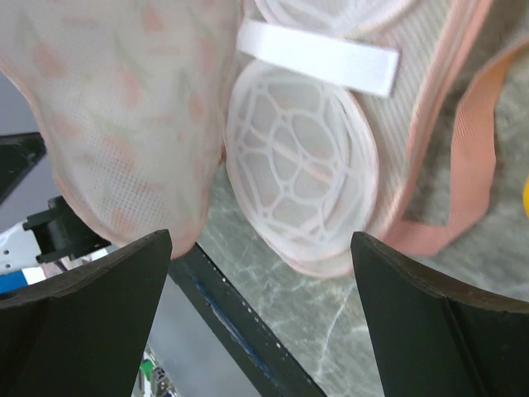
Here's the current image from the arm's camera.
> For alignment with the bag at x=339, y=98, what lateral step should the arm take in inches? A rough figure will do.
2 inches to the right
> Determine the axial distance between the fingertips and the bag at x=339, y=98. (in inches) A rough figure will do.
4 inches
